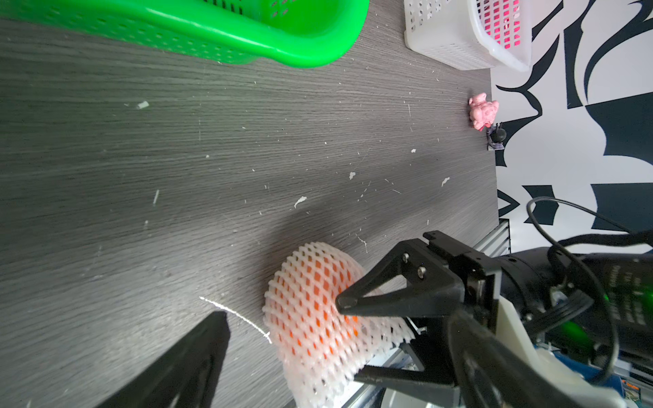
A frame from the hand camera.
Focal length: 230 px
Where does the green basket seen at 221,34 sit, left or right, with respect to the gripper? Looks like left.
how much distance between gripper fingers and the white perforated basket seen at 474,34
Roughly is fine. 0.31 m, roughly.
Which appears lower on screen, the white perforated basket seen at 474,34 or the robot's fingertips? In the photo, the robot's fingertips appear lower than the white perforated basket seen at 474,34.
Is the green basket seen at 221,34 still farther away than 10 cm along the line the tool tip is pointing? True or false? false
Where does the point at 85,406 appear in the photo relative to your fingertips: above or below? In the photo, the point at 85,406 is below the fingertips.
